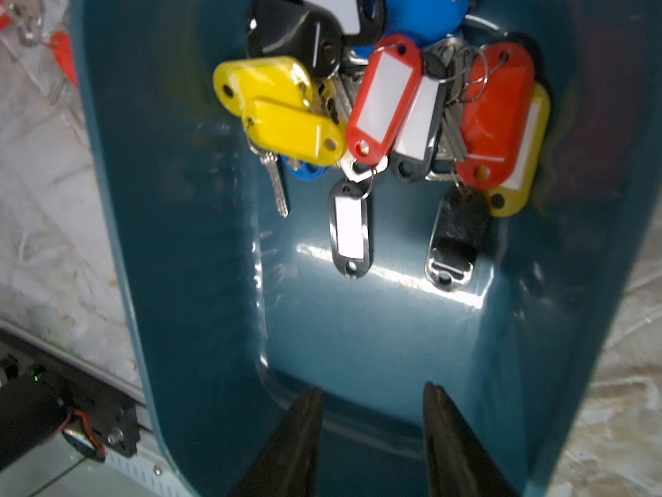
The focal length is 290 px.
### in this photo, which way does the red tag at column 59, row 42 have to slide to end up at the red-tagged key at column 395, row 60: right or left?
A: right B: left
A

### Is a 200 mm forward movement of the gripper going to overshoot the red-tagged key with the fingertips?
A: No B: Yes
B

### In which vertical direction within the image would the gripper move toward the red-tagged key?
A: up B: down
A

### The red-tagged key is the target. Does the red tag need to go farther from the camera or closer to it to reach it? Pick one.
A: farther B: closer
B

